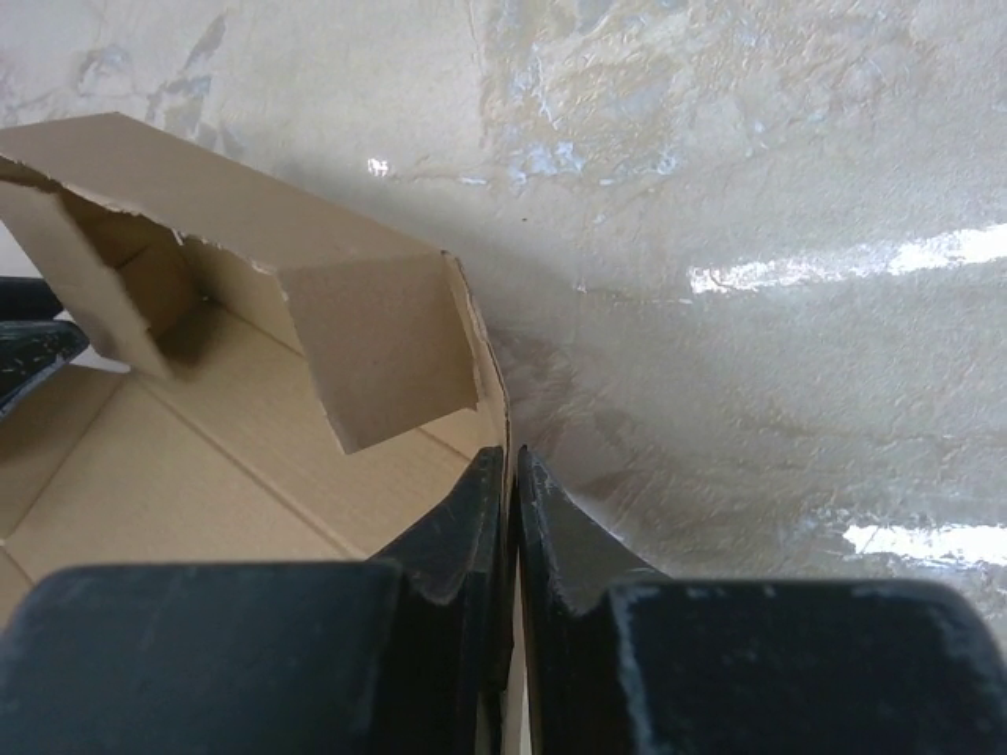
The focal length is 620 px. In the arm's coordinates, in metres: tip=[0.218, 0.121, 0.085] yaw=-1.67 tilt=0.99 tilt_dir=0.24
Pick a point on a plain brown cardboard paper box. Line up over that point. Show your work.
Plain brown cardboard paper box: pixel (225, 417)
Spot straight below the gripper: (609, 445)
Offset right in the image: about -0.147 m
Offset up in the image: about 0.009 m
Image right, in the arm's axes = (cos(yaw), sin(yaw)) = (cos(-1.67), sin(-1.67)) = (-0.099, -0.995)
Image up, in the arm's axes = (-sin(yaw), cos(yaw)) = (0.995, -0.099)
Move = offset right * image right + offset up * image up = -0.147 * (-0.099, -0.995) + 0.009 * (0.995, -0.099) = (0.024, 0.145) m
Goal = tip + move = (0.218, 0.121) + (0.024, 0.145) = (0.242, 0.266) m
Length of the move = sqrt(0.024^2 + 0.145^2) = 0.147 m
Lined up already (within 0.02 m)? 0.147 >= 0.02, so no
